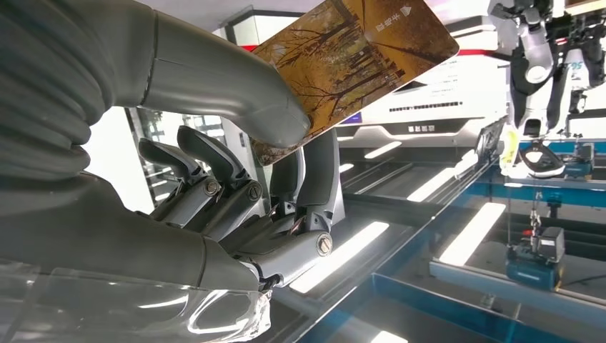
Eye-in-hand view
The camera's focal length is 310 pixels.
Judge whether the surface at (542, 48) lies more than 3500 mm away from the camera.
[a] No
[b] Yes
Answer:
[a]
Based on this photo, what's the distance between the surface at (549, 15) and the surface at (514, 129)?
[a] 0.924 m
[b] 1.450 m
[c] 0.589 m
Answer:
[c]
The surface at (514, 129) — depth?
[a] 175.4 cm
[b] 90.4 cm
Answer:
[a]
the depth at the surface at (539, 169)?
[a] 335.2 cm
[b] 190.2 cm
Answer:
[b]
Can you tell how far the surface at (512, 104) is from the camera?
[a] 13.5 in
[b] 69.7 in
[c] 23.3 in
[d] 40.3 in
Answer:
[b]
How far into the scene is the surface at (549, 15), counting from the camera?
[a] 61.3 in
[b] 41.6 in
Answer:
[a]
